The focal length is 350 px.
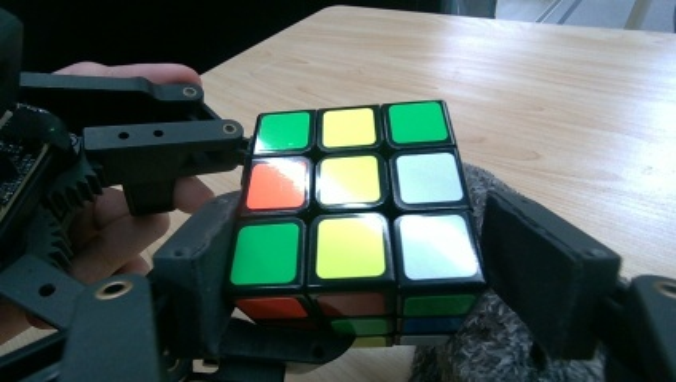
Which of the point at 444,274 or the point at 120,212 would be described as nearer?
the point at 444,274

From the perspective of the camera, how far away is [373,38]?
18.29 inches

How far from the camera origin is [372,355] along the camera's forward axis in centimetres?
17.6

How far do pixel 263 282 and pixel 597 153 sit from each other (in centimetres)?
27.3

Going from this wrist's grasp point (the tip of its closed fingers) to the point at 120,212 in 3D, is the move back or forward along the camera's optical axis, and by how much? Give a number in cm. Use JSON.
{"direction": "forward", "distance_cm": 3.1}

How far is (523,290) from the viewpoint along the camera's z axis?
0.244 ft

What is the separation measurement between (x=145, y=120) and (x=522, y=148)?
25.5 centimetres

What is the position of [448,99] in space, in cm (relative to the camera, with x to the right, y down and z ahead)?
(10.7, -8.8, 33.1)

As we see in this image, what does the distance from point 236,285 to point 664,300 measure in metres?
0.07

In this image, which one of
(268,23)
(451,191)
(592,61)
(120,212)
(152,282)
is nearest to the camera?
(152,282)

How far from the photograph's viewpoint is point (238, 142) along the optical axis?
12.5 centimetres

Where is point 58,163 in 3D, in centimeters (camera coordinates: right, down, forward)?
(-8.1, -0.8, 9.9)

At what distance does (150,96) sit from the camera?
0.12 m

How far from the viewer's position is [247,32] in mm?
1203

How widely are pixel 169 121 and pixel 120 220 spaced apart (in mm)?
49

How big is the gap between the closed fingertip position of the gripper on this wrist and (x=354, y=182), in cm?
2.8

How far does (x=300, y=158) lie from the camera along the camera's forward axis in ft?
0.30

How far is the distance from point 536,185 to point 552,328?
199mm

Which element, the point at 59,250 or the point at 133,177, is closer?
the point at 59,250

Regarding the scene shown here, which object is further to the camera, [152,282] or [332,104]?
[332,104]

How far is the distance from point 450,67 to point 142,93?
335 millimetres

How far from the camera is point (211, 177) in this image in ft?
1.00

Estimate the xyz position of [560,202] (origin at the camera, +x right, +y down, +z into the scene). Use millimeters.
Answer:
(145, 8, 224)

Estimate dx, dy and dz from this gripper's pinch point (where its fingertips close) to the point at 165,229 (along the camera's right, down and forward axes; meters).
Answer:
(-0.087, 0.011, 0.045)

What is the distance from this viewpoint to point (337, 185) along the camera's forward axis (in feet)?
0.28

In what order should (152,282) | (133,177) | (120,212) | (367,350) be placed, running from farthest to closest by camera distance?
(367,350)
(120,212)
(133,177)
(152,282)

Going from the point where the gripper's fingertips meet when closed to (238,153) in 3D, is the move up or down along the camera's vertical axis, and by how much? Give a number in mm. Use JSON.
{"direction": "up", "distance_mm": 20}
